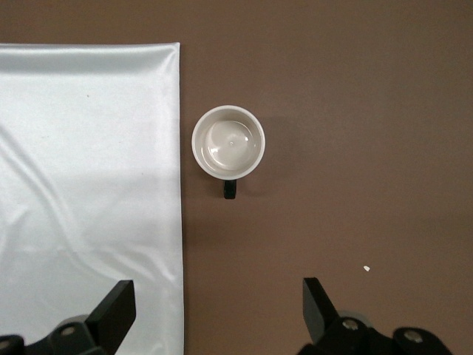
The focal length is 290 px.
Name the horizontal direction in the image that the cloth seen at (91,166) should be moved to align with the gripper. Answer in JSON. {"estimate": "right"}
which way does the cup seen at (229,142) need to move to get to the cloth seen at (91,166)? left or right? Answer in JSON. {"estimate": "left"}
If the gripper were moved 55 cm forward, would its fingertips stop short of the cup seen at (229,142)? Answer in JSON. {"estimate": false}
